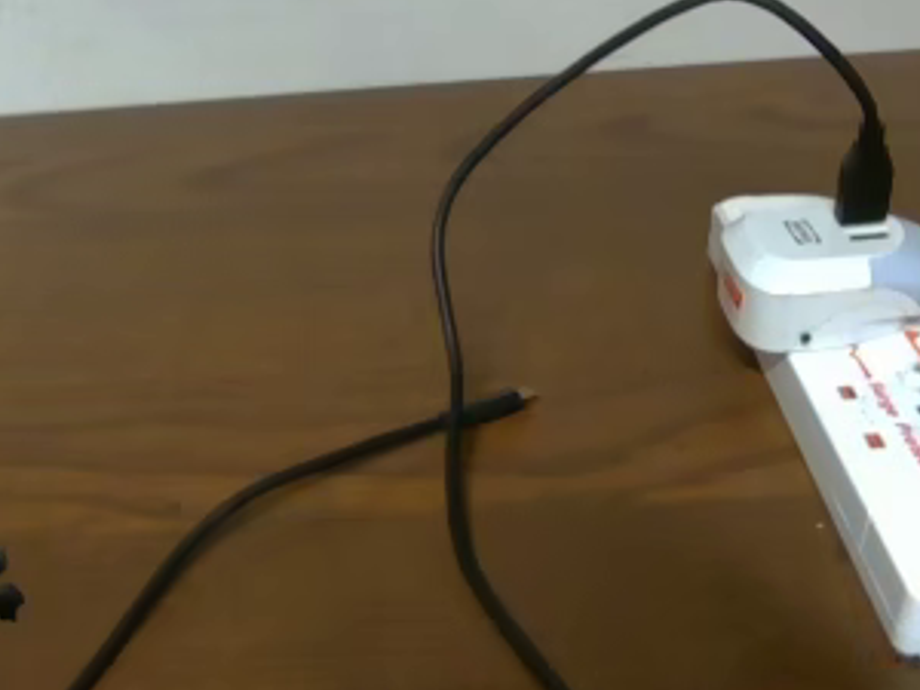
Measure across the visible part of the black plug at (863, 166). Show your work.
Physical size: about 3.3 cm
Opposite edges: (863, 124), (863, 222)
Apparent size = 222 - 124 = 98 px
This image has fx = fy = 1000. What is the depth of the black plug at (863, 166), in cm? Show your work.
Depth = focal length * physical size / apparent size = 1000 * 3.3 / 98 = 33.7 cm
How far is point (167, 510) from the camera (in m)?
0.328
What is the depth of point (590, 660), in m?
0.268
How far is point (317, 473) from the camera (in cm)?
33.8
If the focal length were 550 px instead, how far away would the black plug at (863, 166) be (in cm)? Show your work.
Depth = focal length * physical size / apparent size = 550 * 3.3 / 98 = 18.5 cm
